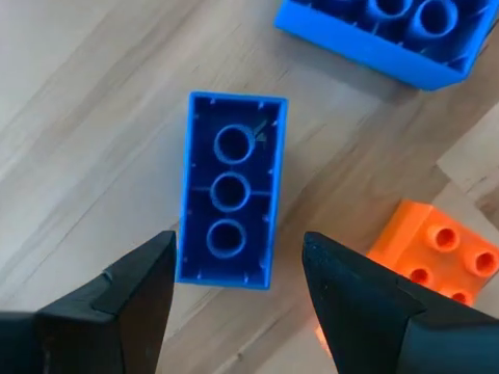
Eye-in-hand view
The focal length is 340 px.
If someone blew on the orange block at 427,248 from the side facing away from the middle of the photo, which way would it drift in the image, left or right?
Left
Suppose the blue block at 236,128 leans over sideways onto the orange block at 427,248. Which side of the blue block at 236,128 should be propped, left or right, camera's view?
Right
